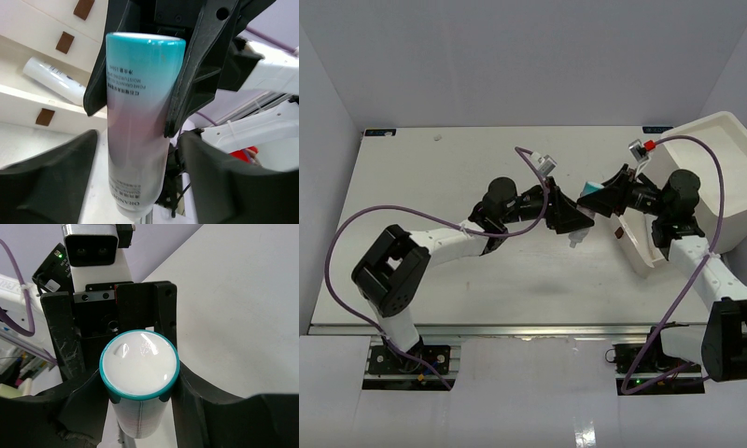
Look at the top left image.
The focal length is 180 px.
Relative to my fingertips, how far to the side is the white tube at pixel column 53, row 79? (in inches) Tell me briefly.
Best guess: 7.3 inches left.
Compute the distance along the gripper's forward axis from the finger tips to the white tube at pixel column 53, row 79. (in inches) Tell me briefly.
Estimated 8.3 inches.
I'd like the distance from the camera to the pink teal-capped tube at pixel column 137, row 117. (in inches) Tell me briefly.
3.8 inches, roughly.
